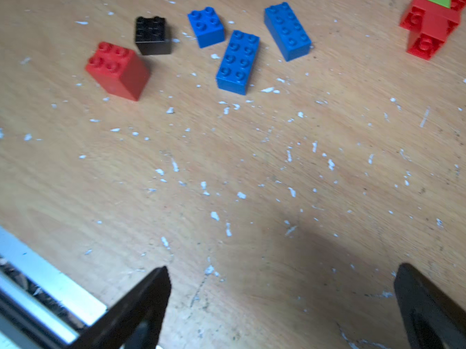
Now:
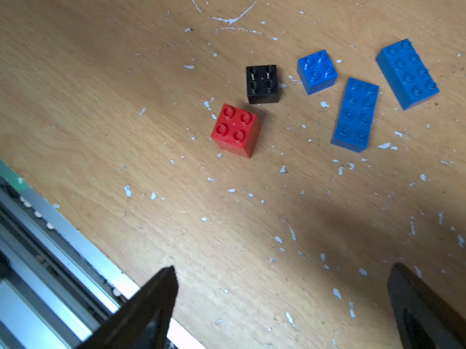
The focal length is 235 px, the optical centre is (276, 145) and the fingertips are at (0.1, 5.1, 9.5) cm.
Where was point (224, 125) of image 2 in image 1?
[100, 59]
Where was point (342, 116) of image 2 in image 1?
[224, 60]
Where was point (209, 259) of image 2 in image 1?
[84, 193]
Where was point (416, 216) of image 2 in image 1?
[293, 146]
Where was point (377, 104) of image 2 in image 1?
[260, 55]
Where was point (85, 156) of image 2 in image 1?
out of view
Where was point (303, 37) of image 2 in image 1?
[199, 2]
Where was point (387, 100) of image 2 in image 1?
[272, 53]
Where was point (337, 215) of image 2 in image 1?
[220, 148]
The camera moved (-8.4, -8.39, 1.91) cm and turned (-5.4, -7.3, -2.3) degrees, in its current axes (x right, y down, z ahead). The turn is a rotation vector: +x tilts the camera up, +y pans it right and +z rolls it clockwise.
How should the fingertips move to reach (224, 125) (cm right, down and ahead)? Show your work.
Same point in image 1: (100, 59)
Lens distortion: small
Without the rotation = (100, 59) rotated by (5.4, 7.3, 2.3) degrees = (141, 35)
Shift in y = 35 - 125 = -90 px
Pixels from centre = 35 - 145 = -110 px
Depth = (focal length * move down - pixels from centre * move ahead) / shift = (235 * (-8.39) - (-110) * 1.91) / (-90) = (-1971.65 - (-210.1)) / (-90) = -1761.55 / (-90) = 19.6 cm
Right of the camera ~ -4.3 cm
Down from the camera ~ -1.5 cm
Offset = (right, down, depth) - fingertips = (-4.3, -1.5, 19.6) - (0.1, 5.1, 9.5) = (-4.4, -6.6, 10.1) cm
Between the fingers? no
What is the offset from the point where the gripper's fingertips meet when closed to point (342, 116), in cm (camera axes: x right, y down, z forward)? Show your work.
Same point in image 1: (224, 60)
Lens distortion: small
Without the rotation = (224, 60) rotated by (5.4, 7.3, 2.3) degrees = (257, 34)
Shift in x = 257 - 342 = -85 px
Pixels from centre = 257 - 276 = -19 px
Depth = (focal length * move right - pixels from centre * move ahead) / shift = (235 * (-8.4) - (-19) * 1.91) / (-85) = (-1974 - (-36.29)) / (-85) = -1937.71 / (-85) = 22.8 cm
Right of the camera ~ 6.3 cm
Down from the camera ~ -2.6 cm
Offset = (right, down, depth) - fingertips = (6.3, -2.6, 22.8) - (0.1, 5.1, 9.5) = (6.2, -7.7, 13.3) cm
Between the fingers? no
